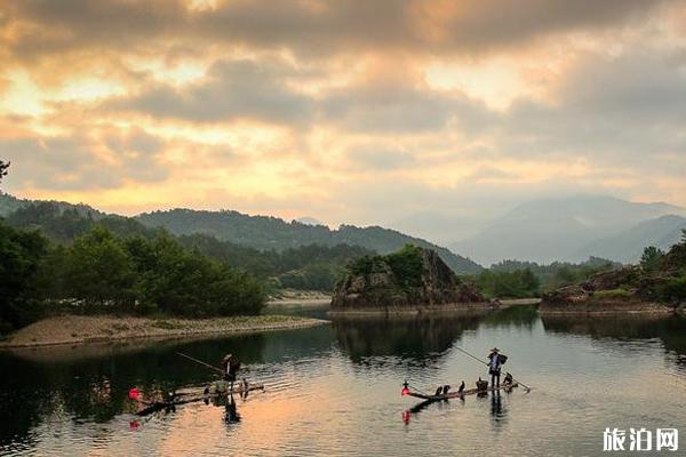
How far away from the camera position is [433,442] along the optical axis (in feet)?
128

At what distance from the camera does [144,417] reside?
4709 centimetres

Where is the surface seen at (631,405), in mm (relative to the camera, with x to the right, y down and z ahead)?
(21112, 12918, 48469)

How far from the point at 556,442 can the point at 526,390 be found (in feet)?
60.3

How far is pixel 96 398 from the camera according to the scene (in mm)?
54438

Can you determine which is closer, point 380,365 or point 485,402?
point 485,402

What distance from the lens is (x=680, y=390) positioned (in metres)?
53.6

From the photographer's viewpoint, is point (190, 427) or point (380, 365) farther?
point (380, 365)

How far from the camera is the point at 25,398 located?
54125 millimetres

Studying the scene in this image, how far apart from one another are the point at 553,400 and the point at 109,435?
32.6 m

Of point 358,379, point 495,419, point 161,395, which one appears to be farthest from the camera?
point 358,379

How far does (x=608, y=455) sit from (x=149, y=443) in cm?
2635

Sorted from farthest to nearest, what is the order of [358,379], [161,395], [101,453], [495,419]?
[358,379] > [161,395] > [495,419] > [101,453]

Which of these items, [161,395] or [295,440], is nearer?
[295,440]

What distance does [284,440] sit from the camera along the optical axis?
132ft

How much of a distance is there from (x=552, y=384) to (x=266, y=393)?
25.3 meters

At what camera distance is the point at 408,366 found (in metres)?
73.2

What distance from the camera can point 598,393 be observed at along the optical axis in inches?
2098

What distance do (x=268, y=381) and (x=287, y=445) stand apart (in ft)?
84.6

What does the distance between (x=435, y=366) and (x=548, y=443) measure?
35057 millimetres

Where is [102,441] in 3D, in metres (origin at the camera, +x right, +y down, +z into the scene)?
(-14.59, 12.93, 40.19)

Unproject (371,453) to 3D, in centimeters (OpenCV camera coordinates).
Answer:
(156, 1253, 3697)

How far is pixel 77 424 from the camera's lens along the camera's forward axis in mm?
44719
